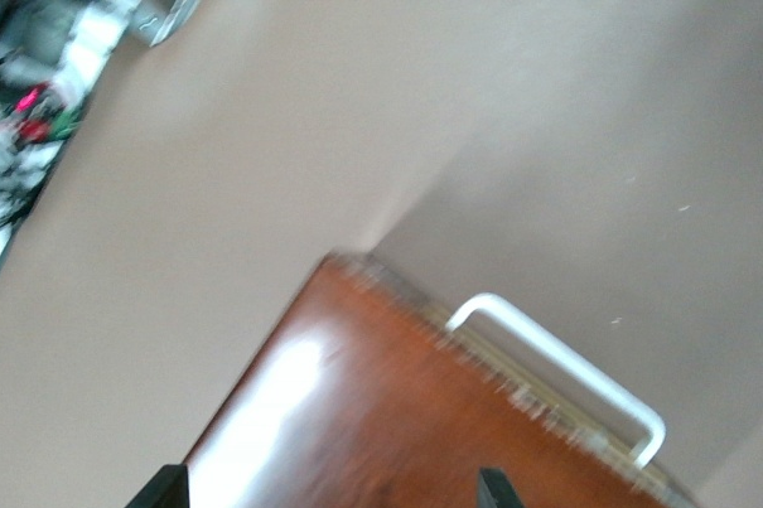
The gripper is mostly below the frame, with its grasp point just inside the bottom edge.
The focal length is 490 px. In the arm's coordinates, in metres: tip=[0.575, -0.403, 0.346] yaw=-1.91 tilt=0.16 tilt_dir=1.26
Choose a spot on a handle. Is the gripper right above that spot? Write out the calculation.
Handle: at (492, 305)
Going straight down, the gripper lands at: (382, 389)
Offset right in the image ≈ 0.084 m
Offset up in the image ≈ 0.032 m
Image right, in the arm's axes = (cos(yaw), sin(yaw)) = (cos(-1.91), sin(-1.91)) = (-0.333, -0.943)
Image up, in the arm's axes = (-sin(yaw), cos(yaw)) = (0.943, -0.333)
Move = offset right × image right + offset up × image up = 0.084 × (-0.333, -0.943) + 0.032 × (0.943, -0.333) = (0.002, -0.090) m
Goal = tip + move = (0.575, -0.403) + (0.002, -0.090) = (0.577, -0.493) m
Length of the move = √(0.002² + (-0.090)²) = 0.090 m
Lined up (within 0.02 m)? 0.090 ≥ 0.02, so no
